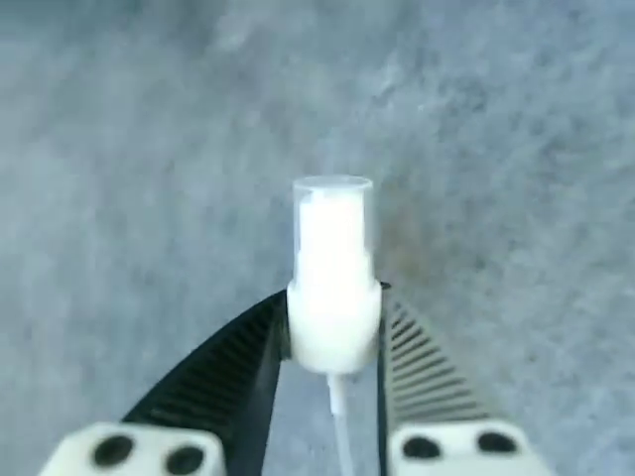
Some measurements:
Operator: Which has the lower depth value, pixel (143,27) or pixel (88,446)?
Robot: That would be pixel (88,446).
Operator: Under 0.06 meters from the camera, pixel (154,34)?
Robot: no
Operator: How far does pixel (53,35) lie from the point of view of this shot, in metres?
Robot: Somewhere near 0.114 meters.
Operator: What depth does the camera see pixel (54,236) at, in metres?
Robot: About 0.141 meters.
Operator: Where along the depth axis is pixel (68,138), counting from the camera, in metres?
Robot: I'd estimate 0.126 meters.
